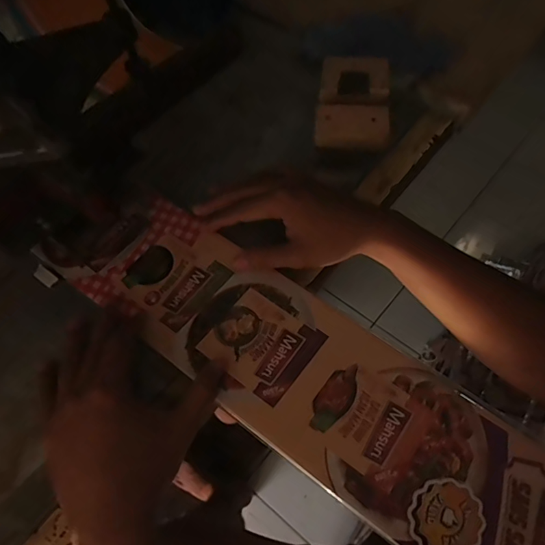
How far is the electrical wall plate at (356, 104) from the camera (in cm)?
48.9
